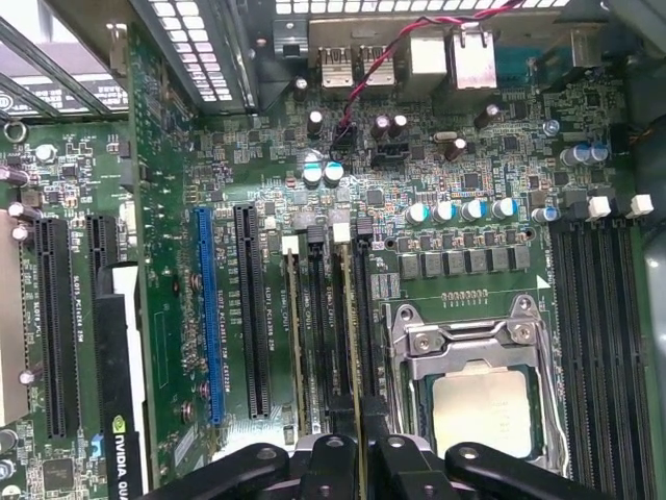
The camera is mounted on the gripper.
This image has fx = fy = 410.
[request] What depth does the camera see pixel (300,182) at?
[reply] 18.4 centimeters
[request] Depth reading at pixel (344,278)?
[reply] 16.9 centimeters
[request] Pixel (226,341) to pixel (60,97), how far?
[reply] 12.5 centimeters
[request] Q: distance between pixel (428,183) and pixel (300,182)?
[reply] 5.8 centimeters
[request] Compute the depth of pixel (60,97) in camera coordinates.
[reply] 17.3 centimeters
